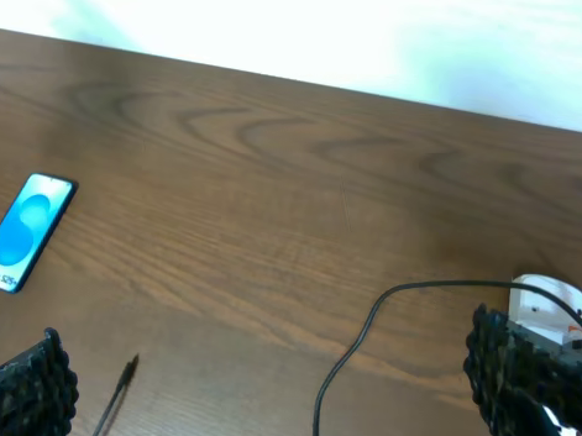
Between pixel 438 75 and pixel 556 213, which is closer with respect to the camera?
pixel 556 213

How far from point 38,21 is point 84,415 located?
23.87 inches

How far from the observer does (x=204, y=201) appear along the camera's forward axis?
500mm

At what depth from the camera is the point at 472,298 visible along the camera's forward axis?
0.436m

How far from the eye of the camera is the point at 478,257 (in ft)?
1.492

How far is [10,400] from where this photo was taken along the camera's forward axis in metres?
0.070

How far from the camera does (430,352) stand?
1.366 feet

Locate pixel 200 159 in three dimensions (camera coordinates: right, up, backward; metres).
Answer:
(-0.121, 0.077, -0.526)

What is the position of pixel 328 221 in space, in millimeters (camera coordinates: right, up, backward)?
(43, -4, -481)

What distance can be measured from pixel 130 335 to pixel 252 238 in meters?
0.176

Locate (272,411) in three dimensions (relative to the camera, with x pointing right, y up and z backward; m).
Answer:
(-0.019, -0.193, -0.400)

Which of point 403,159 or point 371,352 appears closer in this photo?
point 371,352

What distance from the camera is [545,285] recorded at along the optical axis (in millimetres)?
410

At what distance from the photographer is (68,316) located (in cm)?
44.7

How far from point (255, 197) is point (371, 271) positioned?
0.164 meters

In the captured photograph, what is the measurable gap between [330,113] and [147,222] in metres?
0.281

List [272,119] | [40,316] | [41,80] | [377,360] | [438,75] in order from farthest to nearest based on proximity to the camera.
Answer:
1. [41,80]
2. [272,119]
3. [438,75]
4. [40,316]
5. [377,360]

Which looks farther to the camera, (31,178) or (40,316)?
(31,178)

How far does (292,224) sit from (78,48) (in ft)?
1.562

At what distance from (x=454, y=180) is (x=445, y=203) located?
0.033 metres

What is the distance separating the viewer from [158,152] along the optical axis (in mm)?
534

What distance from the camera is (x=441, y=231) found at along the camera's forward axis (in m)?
0.469

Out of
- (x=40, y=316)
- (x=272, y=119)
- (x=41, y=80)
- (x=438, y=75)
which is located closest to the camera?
(x=40, y=316)
